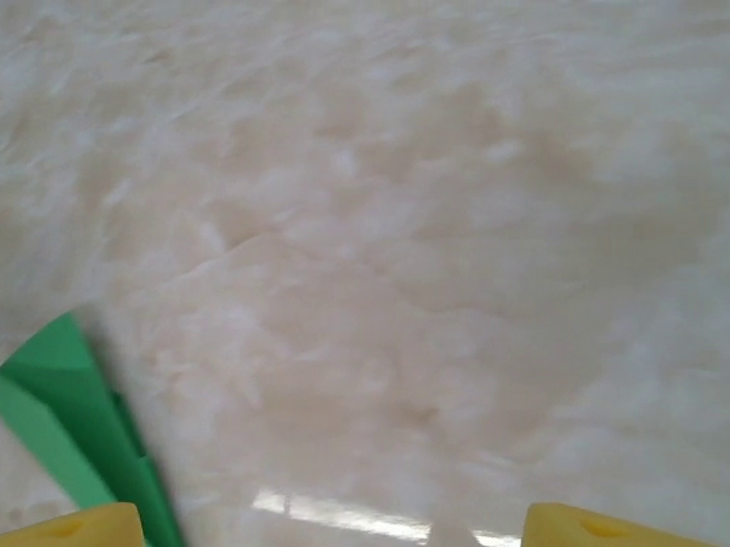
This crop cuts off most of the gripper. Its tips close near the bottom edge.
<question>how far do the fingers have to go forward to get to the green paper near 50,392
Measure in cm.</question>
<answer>16.9 cm</answer>
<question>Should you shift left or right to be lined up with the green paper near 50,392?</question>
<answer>left</answer>
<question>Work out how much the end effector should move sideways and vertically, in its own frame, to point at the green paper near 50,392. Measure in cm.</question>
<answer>left by 14.7 cm and down by 8.0 cm</answer>
